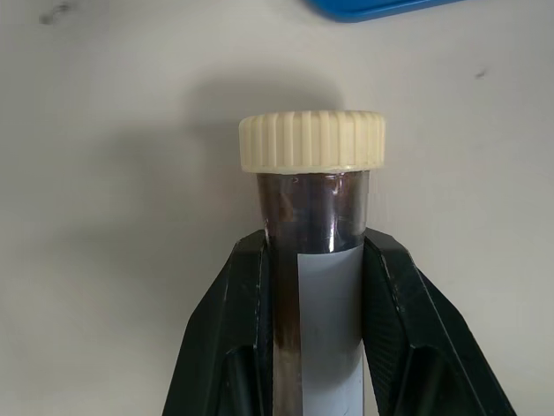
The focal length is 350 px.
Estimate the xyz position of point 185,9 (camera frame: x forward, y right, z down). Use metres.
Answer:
(0.091, -0.024, -0.052)

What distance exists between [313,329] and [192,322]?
0.029 metres

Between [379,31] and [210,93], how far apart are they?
4.7 centimetres

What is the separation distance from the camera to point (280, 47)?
0.092 meters

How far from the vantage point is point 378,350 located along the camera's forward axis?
7.2cm

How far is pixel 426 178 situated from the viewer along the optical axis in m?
0.097

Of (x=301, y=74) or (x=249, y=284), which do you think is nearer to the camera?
(x=249, y=284)

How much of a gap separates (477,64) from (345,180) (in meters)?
0.053

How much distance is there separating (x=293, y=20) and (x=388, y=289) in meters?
0.071

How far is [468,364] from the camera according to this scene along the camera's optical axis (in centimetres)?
5.7

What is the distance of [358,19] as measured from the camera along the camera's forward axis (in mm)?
92

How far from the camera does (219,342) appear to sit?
60 millimetres

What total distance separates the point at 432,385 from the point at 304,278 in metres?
0.031

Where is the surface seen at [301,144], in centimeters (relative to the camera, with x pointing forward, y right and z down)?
(7.1, 0.5, -1.3)

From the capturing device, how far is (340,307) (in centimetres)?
7.8

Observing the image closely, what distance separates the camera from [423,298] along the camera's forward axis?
0.214 ft

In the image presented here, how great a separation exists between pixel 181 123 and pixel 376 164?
0.174 ft

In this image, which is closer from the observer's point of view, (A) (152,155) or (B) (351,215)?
(B) (351,215)

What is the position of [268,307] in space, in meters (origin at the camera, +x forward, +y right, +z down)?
(0.073, -0.002, 0.021)

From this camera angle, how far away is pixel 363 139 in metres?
0.073
